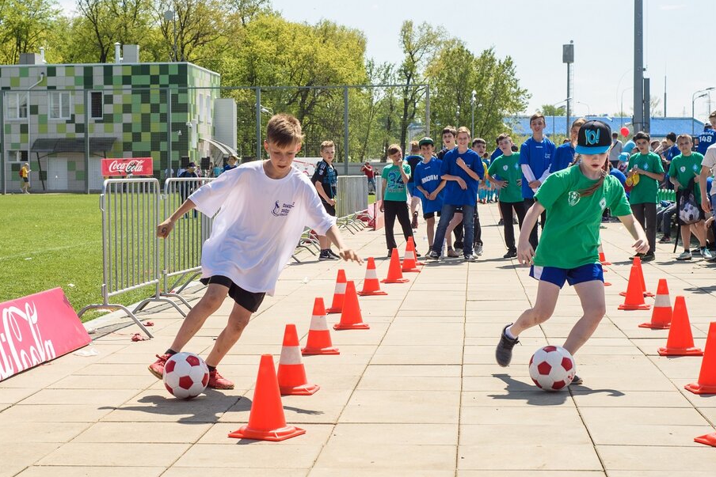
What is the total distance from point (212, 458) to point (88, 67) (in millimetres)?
65083

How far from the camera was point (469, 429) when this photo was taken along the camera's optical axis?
6.09 meters

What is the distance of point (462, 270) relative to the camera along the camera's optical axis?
15957 mm

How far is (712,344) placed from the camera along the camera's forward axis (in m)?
7.05

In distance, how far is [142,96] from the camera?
65.2 metres

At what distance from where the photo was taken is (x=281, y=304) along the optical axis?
1208 centimetres

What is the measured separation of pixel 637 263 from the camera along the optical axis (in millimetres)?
11528

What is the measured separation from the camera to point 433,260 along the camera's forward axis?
1778 cm

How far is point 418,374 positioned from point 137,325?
130 inches

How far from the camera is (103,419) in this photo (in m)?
6.41

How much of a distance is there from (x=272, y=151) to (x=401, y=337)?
3.11 metres

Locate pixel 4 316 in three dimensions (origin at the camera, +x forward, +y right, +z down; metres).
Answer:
(7.79, -2.56, 0.57)

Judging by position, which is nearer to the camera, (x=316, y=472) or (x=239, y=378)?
(x=316, y=472)

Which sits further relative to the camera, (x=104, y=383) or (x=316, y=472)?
(x=104, y=383)

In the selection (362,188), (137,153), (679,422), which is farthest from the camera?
(137,153)

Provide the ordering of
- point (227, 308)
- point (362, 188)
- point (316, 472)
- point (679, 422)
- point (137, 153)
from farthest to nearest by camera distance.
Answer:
point (137, 153)
point (362, 188)
point (227, 308)
point (679, 422)
point (316, 472)

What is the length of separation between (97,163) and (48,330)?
59284 millimetres

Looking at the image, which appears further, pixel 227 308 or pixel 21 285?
pixel 21 285

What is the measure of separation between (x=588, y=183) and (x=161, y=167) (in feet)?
176

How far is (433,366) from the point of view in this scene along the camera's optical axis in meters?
8.09

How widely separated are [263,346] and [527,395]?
9.02 ft

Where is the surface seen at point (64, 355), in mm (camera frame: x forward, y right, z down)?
(8637, -2356, 941)

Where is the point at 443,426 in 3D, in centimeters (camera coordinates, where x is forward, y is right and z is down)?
(615, 49, 107)
